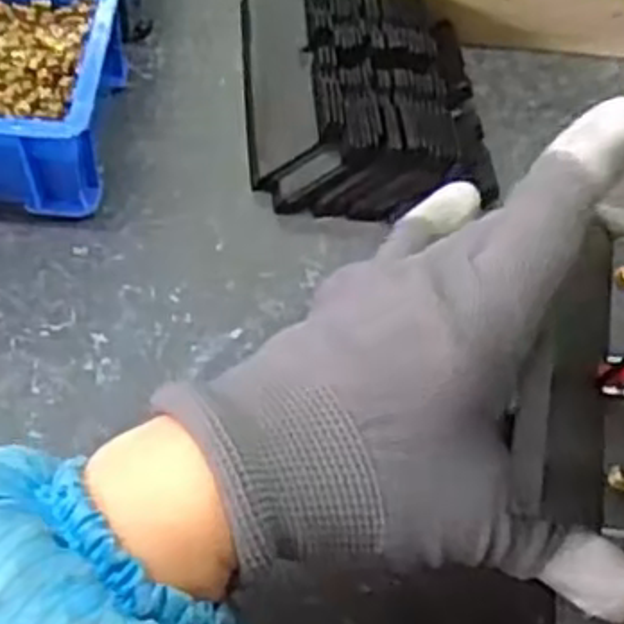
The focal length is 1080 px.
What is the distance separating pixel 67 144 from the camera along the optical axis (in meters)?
0.412

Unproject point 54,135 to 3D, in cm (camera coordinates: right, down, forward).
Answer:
(-9.7, -6.6, 40.2)

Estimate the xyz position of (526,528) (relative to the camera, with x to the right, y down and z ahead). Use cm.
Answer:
(5.7, 5.7, 28.6)

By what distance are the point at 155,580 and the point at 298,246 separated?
21.3 cm

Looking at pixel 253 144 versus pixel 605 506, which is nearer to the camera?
pixel 605 506

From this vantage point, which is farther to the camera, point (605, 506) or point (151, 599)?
point (605, 506)

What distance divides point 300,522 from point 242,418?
29 millimetres

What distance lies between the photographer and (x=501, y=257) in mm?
287

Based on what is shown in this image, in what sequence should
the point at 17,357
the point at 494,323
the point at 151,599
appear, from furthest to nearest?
the point at 17,357 > the point at 494,323 > the point at 151,599

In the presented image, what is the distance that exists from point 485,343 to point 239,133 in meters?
0.227

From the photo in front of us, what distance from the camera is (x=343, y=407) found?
27.1 centimetres

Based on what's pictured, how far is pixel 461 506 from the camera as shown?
275 mm

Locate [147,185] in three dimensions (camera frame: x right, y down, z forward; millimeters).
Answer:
(-70, -54, 459)

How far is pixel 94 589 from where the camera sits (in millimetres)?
238

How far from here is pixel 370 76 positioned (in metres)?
0.456

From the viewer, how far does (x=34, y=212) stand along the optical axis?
0.442 m

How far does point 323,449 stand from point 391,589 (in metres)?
0.121

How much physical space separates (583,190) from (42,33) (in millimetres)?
259

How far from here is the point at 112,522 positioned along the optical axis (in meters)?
0.261

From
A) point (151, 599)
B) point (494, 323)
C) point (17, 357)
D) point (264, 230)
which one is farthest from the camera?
point (264, 230)

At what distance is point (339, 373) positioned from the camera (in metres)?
0.275

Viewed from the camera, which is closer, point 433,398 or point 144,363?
point 433,398

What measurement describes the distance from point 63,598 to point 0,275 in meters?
0.222
